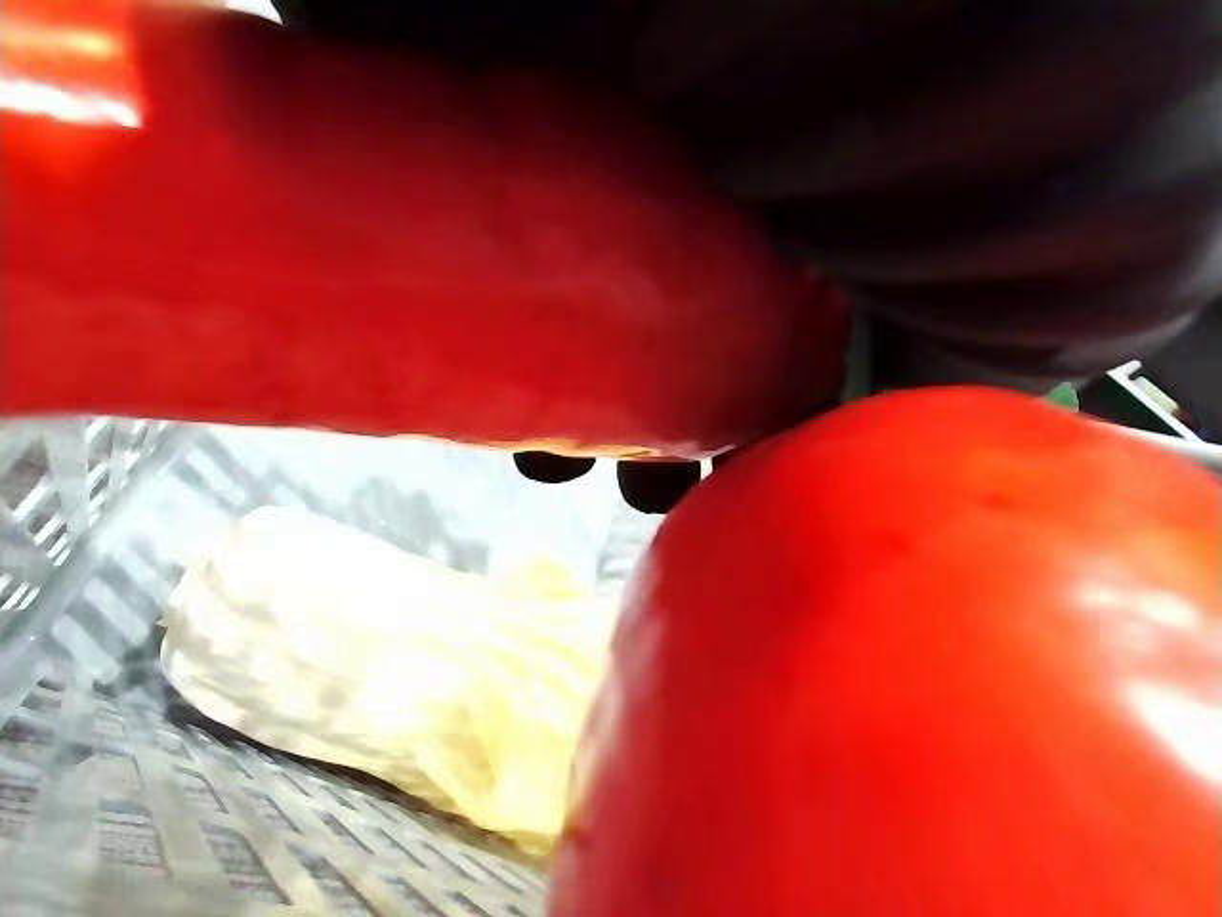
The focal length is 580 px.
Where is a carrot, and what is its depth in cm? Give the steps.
Position in the image: (384, 287)
Edge pixels: (404, 432), (427, 68)
Size in the image = sqrt((427 - 404)^2 + (432 - 68)^2) = 365 px
Physical size: about 3.7 cm
Depth = focal length * physical size / size in the image = 580 * 3.7 / 365 = 5.9 cm
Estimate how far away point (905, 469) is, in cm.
6.3
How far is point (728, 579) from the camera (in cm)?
6.6
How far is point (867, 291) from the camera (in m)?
0.078
